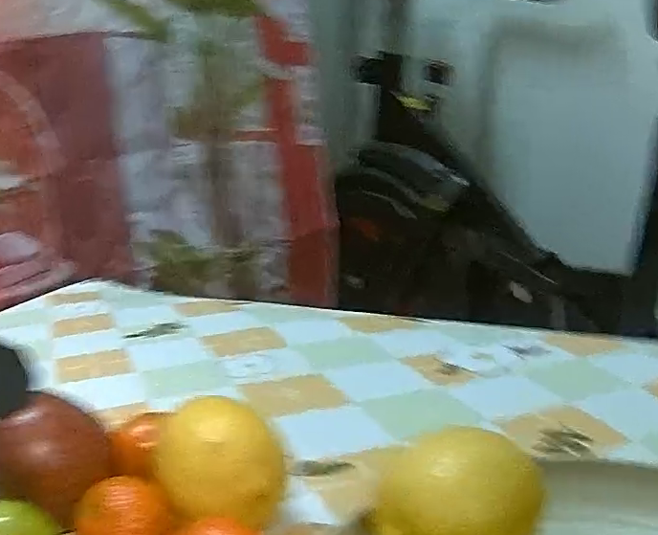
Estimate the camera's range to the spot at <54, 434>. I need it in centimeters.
The camera is 26 cm from the spot at <54, 434>.
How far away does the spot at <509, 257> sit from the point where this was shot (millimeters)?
The camera is 942 mm from the spot at <509, 257>.
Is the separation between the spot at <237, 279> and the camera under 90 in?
Yes
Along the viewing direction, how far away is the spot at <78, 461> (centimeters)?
26 cm.
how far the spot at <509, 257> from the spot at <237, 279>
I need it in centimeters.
Just about 49 cm.
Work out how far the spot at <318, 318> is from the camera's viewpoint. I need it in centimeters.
Depth: 57 cm.
